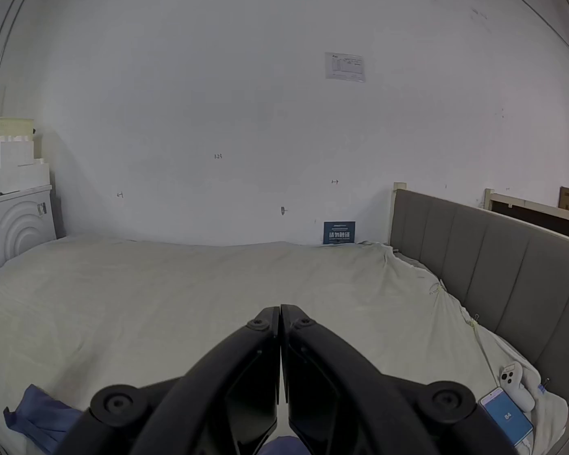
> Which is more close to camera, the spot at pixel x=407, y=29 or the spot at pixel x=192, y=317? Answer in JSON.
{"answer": "spot at pixel x=192, y=317"}
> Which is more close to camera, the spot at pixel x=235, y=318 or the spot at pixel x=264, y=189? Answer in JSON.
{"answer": "spot at pixel x=235, y=318"}
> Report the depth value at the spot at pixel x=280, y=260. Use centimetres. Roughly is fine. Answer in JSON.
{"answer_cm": 100}
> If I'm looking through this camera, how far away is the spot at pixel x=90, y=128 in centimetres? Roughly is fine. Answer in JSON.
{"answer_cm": 103}
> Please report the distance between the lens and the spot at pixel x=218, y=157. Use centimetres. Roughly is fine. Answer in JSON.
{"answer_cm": 113}
